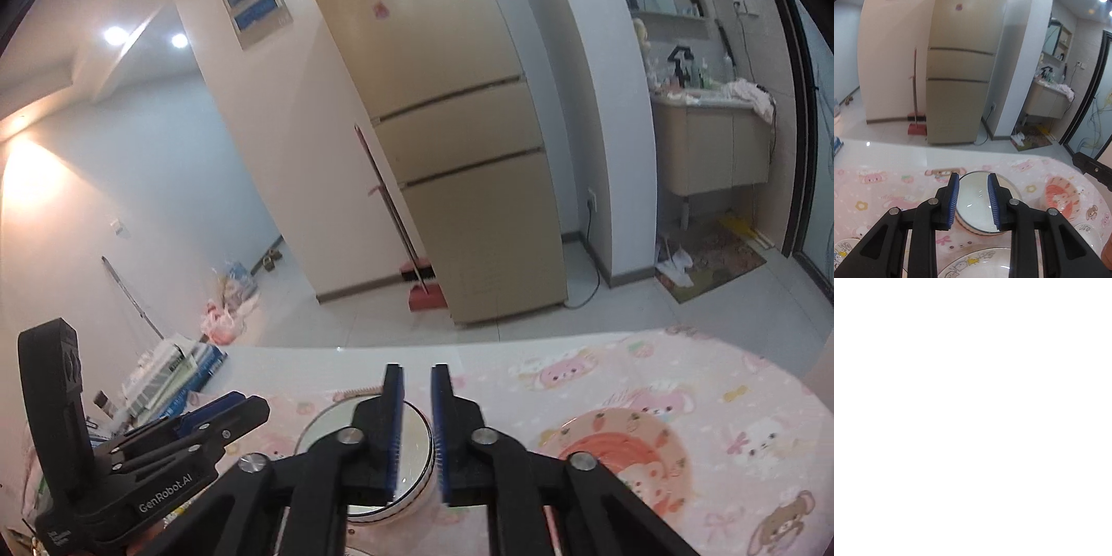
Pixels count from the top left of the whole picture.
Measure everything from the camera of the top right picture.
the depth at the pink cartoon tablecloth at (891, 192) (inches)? 8.9 inches, roughly.
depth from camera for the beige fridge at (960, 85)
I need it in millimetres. Maybe 975 millimetres.
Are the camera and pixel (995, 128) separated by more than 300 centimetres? no
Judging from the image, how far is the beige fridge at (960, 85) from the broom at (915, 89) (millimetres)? 479 millimetres
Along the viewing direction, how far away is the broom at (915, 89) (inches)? Maybe 43.9 inches.
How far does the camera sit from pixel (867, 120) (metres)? It's 1.361 metres away.
